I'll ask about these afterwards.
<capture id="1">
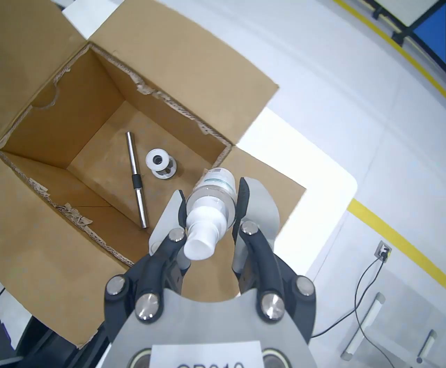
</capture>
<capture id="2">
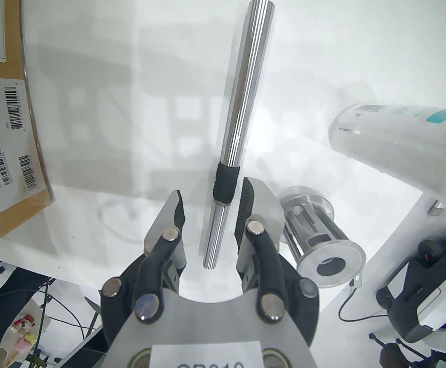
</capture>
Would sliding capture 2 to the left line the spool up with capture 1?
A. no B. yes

B

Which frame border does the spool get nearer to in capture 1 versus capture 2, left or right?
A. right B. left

B

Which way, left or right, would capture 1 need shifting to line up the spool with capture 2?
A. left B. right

B

